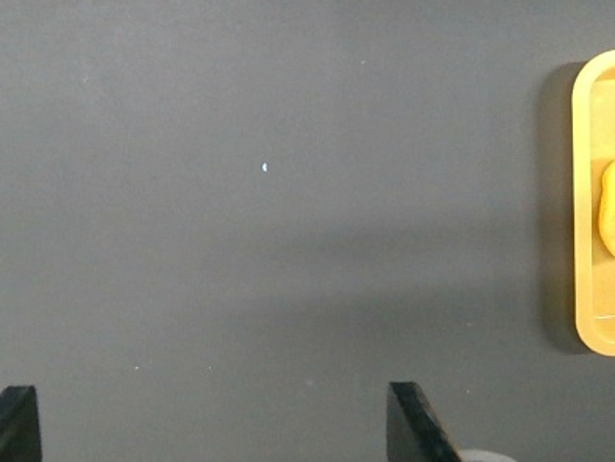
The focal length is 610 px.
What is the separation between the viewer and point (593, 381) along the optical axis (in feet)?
1.938

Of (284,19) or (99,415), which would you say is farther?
(99,415)

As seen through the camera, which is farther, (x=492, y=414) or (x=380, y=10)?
(x=492, y=414)

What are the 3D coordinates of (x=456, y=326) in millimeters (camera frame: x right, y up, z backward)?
(134, -86, -569)

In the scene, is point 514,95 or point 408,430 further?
point 514,95

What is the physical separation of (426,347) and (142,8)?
39.2 centimetres

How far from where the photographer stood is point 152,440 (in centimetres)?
56.5

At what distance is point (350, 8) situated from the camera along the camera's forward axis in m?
0.507

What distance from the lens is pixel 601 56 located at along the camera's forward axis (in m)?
0.508

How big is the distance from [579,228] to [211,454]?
0.387 meters

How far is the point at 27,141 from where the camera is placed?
50.3 centimetres

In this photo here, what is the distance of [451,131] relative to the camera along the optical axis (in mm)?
535

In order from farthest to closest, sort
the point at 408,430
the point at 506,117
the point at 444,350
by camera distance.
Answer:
the point at 444,350
the point at 506,117
the point at 408,430

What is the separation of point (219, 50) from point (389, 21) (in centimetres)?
14.7

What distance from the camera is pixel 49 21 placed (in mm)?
486

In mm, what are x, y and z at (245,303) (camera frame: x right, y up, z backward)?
(-56, -65, -548)

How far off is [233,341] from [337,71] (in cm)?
25.8

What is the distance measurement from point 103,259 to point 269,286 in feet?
0.492

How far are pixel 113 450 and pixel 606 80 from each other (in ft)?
1.807

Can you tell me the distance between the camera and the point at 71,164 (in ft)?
1.675

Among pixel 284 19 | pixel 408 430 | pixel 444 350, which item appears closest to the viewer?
pixel 408 430

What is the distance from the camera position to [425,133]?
1.749ft

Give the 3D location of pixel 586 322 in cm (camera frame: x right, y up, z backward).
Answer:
(24.0, -7.8, -55.0)
